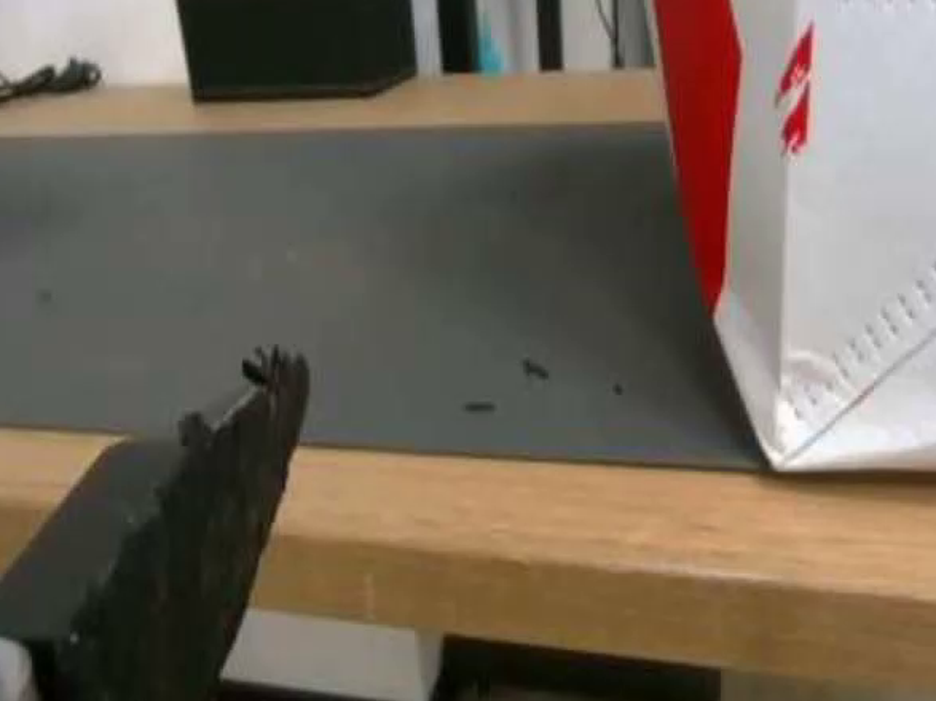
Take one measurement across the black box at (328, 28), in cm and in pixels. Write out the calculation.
Real size ~ 22.8 cm
Endpoints: (184, 39), (412, 22)
Apparent size = sqrt((412 - 184)**2 + (39 - 22)**2) = 229 px
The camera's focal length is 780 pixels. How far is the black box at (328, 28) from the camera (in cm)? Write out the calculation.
Distance = focal length * real size / apparent size = 780 * 22.8 / 229 = 77.7 cm
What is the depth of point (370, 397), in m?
0.305
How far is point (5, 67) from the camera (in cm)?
98.7
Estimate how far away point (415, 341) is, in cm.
33.8
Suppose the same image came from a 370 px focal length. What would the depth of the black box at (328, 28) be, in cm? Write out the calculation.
Distance = focal length * real size / apparent size = 370 * 22.8 / 229 = 36.8 cm
